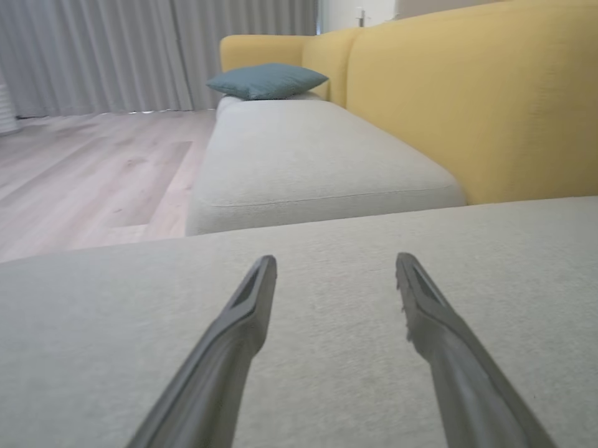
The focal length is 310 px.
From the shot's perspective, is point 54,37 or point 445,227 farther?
point 54,37

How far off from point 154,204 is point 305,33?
2.791 metres

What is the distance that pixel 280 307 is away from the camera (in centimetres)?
24.8

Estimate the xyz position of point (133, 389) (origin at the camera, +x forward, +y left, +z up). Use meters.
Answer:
(0.195, 0.104, -0.104)

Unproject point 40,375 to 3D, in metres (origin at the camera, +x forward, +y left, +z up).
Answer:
(0.212, 0.174, -0.102)

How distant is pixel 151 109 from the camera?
11.148 feet

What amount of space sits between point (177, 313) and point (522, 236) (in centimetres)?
36.4

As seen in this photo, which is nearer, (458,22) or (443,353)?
(443,353)

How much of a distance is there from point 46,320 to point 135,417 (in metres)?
0.141

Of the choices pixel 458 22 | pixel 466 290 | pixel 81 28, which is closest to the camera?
pixel 466 290

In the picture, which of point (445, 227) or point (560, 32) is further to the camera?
point (560, 32)

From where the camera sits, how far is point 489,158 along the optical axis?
1.906 feet

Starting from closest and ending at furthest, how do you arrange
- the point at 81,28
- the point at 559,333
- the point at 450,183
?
the point at 559,333
the point at 450,183
the point at 81,28

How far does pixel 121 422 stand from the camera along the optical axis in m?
0.178

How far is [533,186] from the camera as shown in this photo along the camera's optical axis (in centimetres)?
54.2

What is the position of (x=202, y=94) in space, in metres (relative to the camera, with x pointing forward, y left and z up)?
(3.399, 1.017, 1.371)

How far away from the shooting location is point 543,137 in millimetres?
499

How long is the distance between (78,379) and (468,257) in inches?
13.04

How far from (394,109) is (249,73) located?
3.049ft

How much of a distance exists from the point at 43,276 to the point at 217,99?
11.317 feet

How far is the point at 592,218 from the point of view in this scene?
0.357 metres

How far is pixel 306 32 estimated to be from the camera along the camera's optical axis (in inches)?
128.07

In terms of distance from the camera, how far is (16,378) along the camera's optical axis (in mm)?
212
